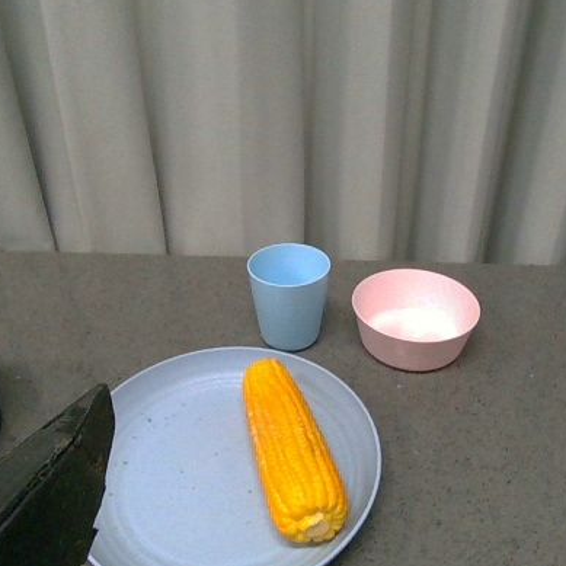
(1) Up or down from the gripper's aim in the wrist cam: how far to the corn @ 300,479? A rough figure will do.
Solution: 23 cm down
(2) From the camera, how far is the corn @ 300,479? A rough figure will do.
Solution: 37 cm
